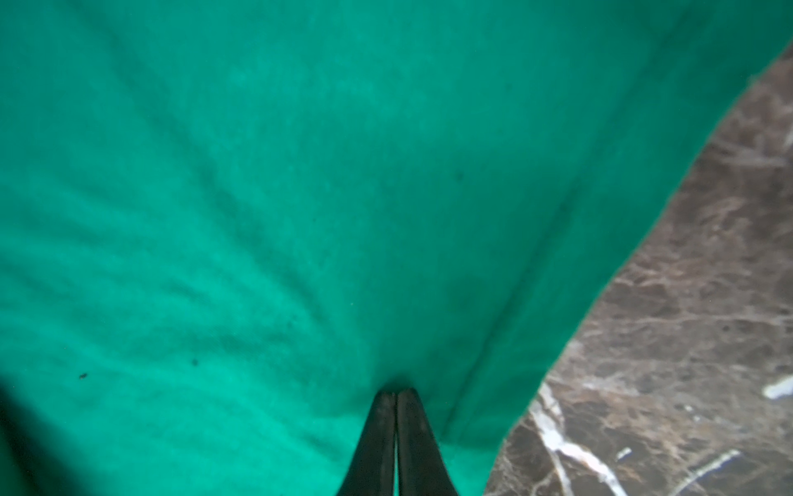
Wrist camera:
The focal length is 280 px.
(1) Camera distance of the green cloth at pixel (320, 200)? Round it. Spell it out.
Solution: Eight centimetres.
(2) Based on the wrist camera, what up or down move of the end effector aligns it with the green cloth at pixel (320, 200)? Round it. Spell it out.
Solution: Up by six centimetres.
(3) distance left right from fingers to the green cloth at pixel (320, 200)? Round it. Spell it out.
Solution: Left by two centimetres.
